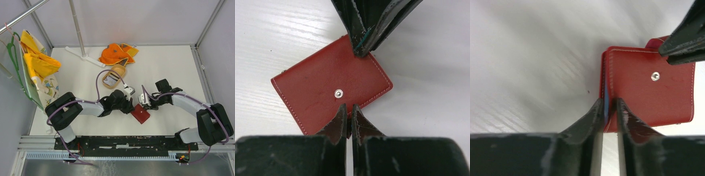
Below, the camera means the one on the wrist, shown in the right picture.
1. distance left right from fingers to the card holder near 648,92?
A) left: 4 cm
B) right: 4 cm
B
